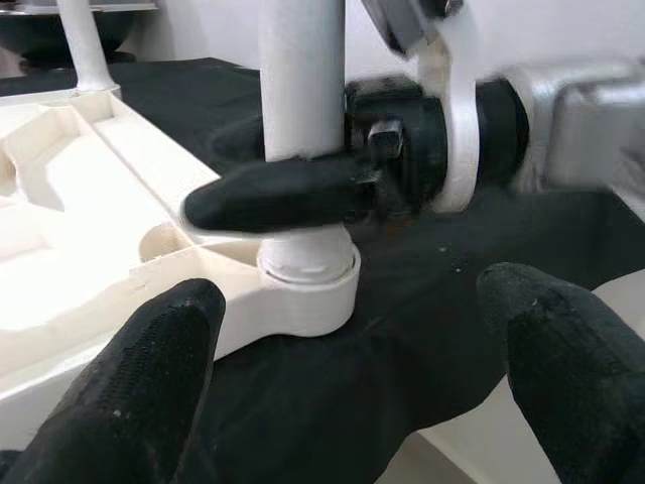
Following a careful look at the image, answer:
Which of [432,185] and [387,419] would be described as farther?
[387,419]

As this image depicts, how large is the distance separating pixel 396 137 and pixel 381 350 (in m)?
0.13

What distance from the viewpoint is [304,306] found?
0.715 feet

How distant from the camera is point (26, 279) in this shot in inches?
10.26

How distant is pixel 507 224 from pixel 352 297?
0.19 metres

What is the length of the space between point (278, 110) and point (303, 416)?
0.15 m

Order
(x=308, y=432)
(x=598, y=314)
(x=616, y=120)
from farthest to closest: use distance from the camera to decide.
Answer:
(x=308, y=432) > (x=616, y=120) > (x=598, y=314)

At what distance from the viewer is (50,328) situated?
0.20 meters

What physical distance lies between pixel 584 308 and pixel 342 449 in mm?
174

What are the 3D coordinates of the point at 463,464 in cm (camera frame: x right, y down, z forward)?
(26.0, 41.2, 75.3)

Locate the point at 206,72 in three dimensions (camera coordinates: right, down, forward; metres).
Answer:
(-0.236, -0.343, 0.826)

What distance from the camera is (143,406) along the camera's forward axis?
6.4cm

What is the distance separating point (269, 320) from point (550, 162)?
0.506ft

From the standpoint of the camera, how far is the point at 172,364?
0.07 metres

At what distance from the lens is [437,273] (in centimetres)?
29.3

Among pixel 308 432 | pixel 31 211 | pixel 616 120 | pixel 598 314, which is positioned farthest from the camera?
pixel 31 211

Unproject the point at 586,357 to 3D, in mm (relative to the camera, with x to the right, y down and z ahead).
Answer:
(43, 19, 66)

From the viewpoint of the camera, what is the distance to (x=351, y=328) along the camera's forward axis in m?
0.24

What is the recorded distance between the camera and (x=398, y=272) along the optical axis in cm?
29.0

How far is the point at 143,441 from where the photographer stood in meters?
0.06

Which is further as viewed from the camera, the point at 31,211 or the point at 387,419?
the point at 31,211

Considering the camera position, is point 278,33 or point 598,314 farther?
point 278,33
